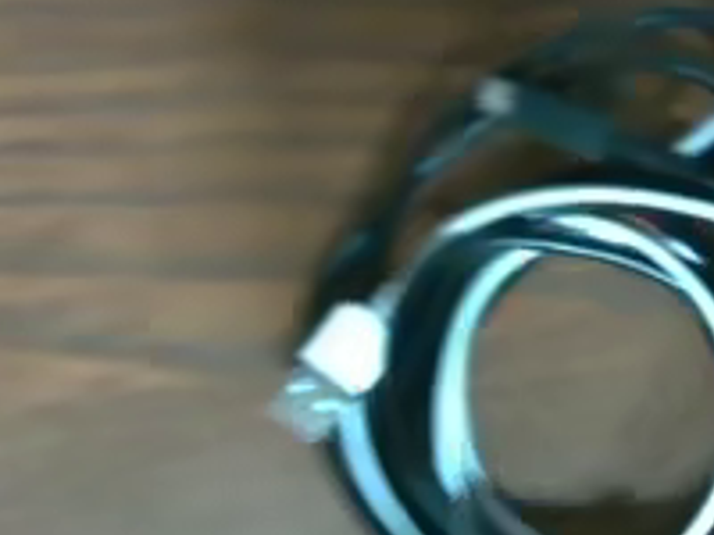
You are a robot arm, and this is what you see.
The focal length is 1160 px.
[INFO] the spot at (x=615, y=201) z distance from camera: 22.7 centimeters.
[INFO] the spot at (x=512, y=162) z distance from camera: 25.2 centimeters.
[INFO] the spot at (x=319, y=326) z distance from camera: 25.2 centimeters.
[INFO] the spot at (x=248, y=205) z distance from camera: 25.9 centimeters.
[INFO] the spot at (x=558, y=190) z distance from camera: 23.0 centimeters.
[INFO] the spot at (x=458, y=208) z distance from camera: 25.2 centimeters.
